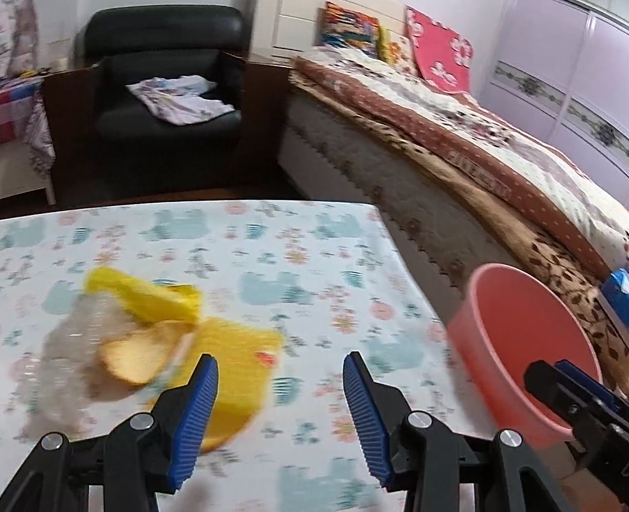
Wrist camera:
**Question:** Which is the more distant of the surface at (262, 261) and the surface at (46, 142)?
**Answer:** The surface at (46, 142)

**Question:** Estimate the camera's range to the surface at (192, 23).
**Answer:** 115.8 cm

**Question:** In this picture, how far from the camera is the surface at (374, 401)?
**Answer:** 8.6 cm

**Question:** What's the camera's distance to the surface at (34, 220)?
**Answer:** 23.8 cm

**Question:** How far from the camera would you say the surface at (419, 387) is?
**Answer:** 23.0 cm

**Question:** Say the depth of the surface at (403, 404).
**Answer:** 8.5 cm

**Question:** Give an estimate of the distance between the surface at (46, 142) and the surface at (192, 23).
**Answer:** 91.0 cm

